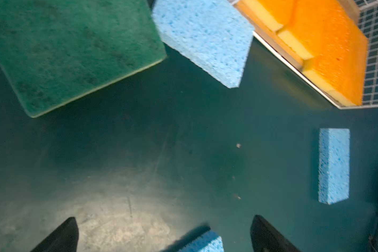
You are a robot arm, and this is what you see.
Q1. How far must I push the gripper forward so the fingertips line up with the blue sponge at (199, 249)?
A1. 4.2cm ahead.

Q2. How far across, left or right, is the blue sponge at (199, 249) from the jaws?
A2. 3.5cm right, approximately.

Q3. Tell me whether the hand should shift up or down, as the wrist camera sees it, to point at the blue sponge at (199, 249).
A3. Down, in the camera frame.

